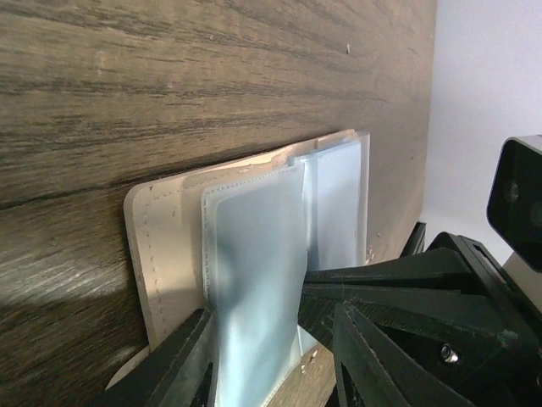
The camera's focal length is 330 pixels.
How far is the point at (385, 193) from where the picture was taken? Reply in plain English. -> The point at (385, 193) is at a depth of 32.2 cm.
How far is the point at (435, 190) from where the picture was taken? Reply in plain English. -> The point at (435, 190) is at a depth of 63.3 cm.
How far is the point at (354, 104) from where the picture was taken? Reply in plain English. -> The point at (354, 104) is at a depth of 21.3 cm.
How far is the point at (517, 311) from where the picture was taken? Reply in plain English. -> The point at (517, 311) is at a depth of 12.7 cm.
